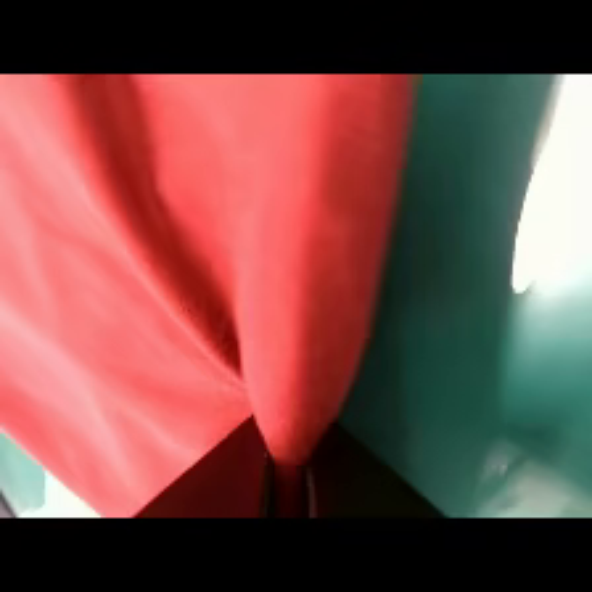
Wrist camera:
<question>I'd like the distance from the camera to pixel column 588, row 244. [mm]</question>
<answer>Roughly 89 millimeters.</answer>
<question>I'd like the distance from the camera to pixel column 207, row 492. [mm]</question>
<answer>Roughly 111 millimeters.</answer>
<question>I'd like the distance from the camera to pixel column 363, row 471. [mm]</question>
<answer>Roughly 121 millimeters.</answer>
